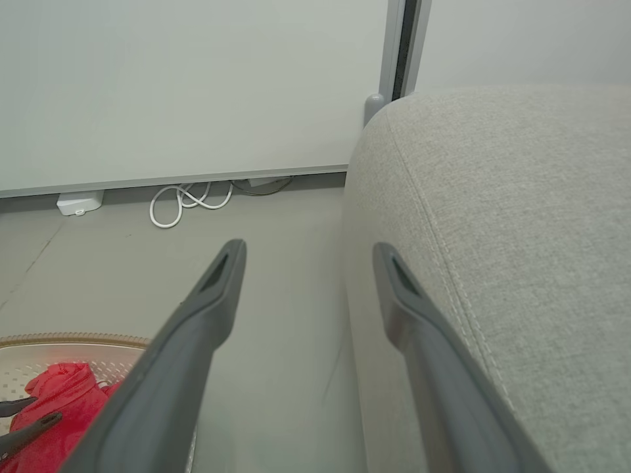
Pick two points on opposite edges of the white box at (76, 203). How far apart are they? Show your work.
True size ≈ 9.9 cm
Edges: (57, 205), (101, 202)
Size in the image = √((101 - 57)² + (205 - 202)²) = 44 px
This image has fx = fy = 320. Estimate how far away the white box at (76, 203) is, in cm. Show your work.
Distance = focal length · true size / size in the image = 320 · 9.9 / 44 = 72.0 cm
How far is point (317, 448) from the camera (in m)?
0.415
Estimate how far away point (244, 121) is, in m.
0.659
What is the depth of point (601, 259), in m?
0.167
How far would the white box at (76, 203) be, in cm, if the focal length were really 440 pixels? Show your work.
Distance = focal length · true size / size in the image = 440 · 9.9 / 44 = 99.0 cm
